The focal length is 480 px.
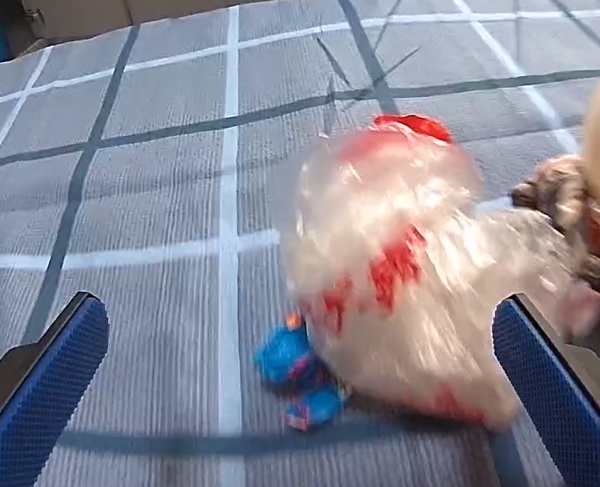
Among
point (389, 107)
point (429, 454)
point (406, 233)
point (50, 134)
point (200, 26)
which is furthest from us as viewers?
point (200, 26)

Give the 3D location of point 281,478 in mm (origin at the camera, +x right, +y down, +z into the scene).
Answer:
(-7, 90, 168)

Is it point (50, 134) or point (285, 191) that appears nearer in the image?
point (285, 191)

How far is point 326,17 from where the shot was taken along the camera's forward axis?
15.03 inches

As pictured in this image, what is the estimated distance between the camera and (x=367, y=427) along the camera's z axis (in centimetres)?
17.6

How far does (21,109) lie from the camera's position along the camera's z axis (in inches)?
14.58

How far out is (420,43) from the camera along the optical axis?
0.341 m

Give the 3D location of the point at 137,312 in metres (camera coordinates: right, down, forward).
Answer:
(-0.079, 0.036, 0.225)

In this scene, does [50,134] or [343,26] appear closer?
[50,134]

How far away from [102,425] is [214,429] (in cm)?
5.1

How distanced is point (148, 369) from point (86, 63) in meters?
0.330

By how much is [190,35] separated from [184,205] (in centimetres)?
22.0

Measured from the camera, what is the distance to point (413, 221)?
5.50 inches

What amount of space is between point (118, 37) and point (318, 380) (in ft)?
1.324

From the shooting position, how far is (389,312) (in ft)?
0.442

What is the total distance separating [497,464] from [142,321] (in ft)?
0.550

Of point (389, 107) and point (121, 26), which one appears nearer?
point (389, 107)

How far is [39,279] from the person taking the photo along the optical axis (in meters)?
0.244

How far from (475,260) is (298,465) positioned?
101mm

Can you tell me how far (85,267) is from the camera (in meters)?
0.247

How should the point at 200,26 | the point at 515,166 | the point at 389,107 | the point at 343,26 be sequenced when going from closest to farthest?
1. the point at 515,166
2. the point at 389,107
3. the point at 343,26
4. the point at 200,26

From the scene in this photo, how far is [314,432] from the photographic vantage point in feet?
0.585

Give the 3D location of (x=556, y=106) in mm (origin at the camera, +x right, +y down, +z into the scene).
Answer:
(172, -85, 278)
